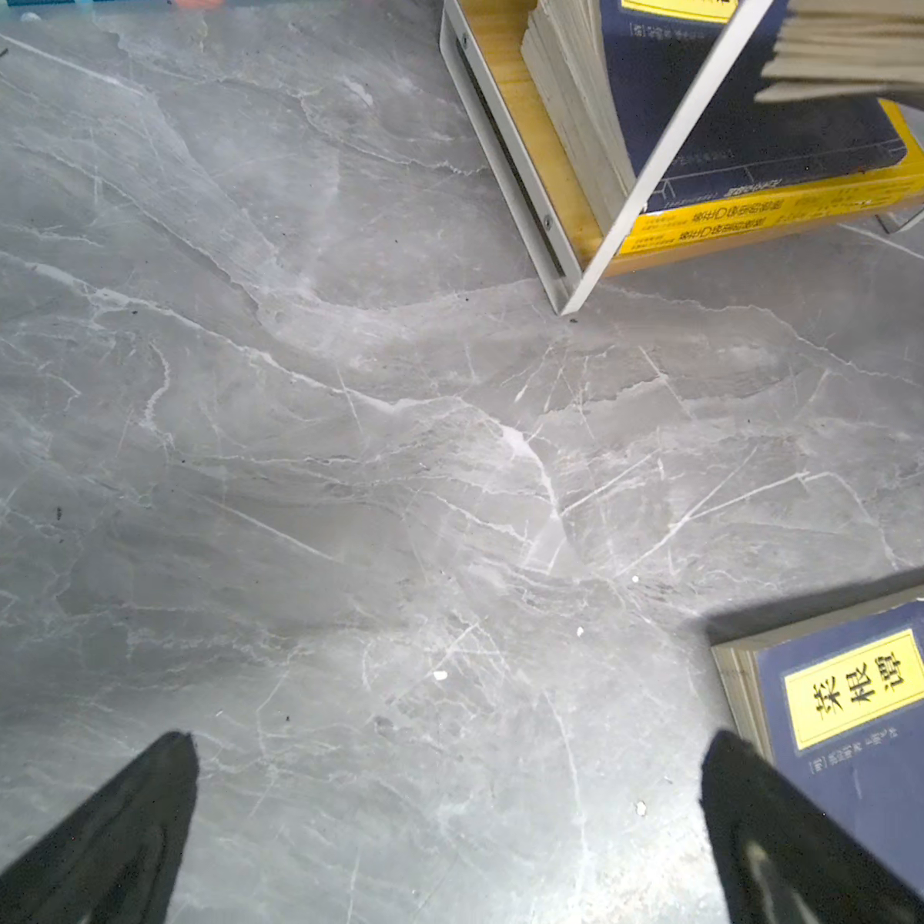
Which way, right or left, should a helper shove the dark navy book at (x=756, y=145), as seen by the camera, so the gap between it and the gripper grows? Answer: right
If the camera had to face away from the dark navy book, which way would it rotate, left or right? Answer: left
